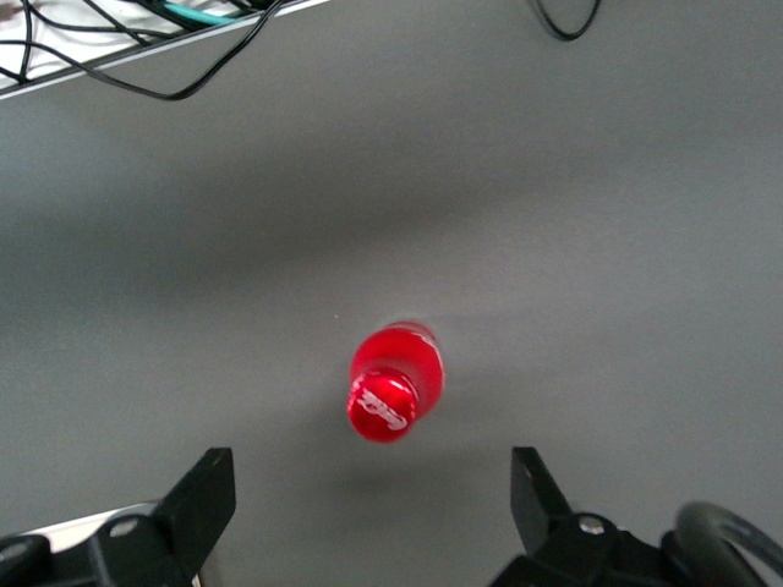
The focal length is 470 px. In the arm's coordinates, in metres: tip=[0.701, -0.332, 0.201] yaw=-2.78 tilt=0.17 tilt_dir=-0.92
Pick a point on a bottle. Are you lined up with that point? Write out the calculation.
Bottle: at (395, 376)
Where the gripper would land: (375, 435)
Offset right in the picture ≈ 0.007 m
Offset up in the picture ≈ 0.022 m
Picture right, in the arm's axes = (cos(yaw), sin(yaw)) = (cos(-2.78), sin(-2.78)) = (-0.935, -0.354)
Picture up, in the arm's axes = (-sin(yaw), cos(yaw)) = (0.354, -0.935)
Move = offset right × picture right + offset up × picture up = 0.007 × (-0.935, -0.354) + 0.022 × (0.354, -0.935) = (0.001, -0.023) m
New position = tip + move = (0.701, -0.332) + (0.001, -0.023) = (0.702, -0.355) m
Distance to move = √(0.001² + (-0.023)²) = 0.023 m
Lined up (within 0.02 m)? 0.023 ≥ 0.02, so no
